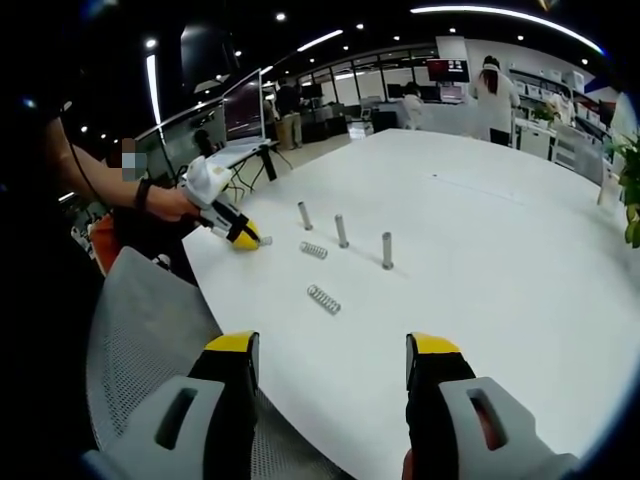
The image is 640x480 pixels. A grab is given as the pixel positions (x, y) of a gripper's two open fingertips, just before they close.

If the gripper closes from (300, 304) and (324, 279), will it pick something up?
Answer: Yes

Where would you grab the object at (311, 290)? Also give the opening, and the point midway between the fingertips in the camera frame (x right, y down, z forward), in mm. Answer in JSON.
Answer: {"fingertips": [[312, 280], [343, 318]], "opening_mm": 81, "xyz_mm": [-1, 71, 274]}

